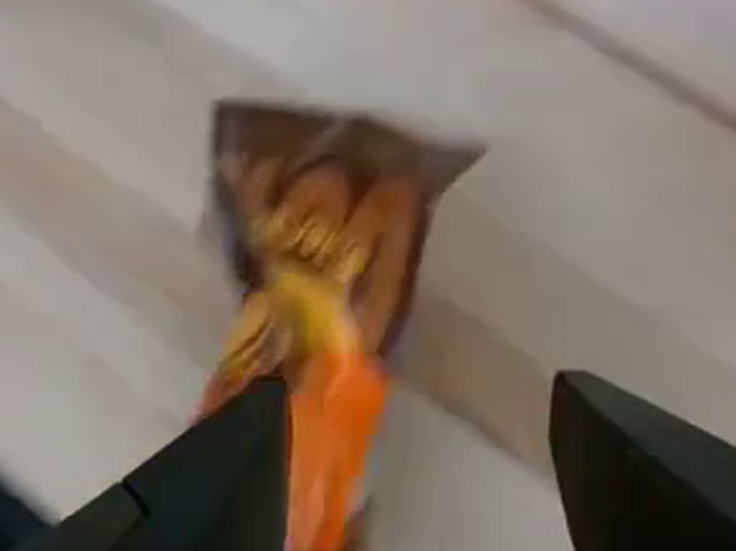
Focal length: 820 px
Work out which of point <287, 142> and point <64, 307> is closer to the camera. Point <287, 142>
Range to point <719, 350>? 16.3 cm
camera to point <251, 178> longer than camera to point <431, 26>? No
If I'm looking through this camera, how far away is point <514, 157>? 16.9 cm
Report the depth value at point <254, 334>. 13.6 cm
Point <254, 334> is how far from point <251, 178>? 2.6 cm
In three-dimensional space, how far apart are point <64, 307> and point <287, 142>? 10.8 cm
